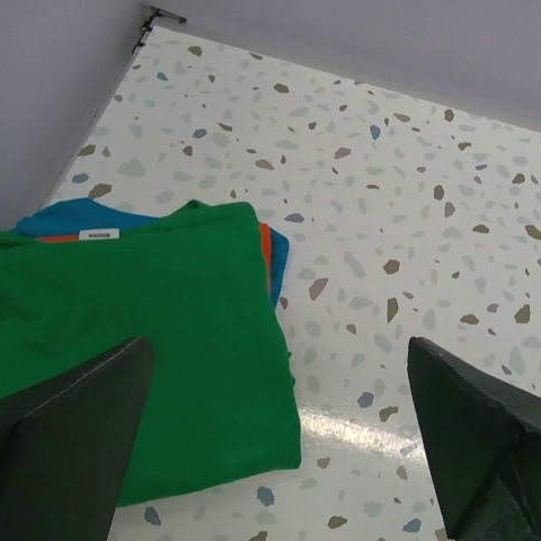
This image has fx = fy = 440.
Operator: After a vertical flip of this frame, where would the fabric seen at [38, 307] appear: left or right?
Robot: left
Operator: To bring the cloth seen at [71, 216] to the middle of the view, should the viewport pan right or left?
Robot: left
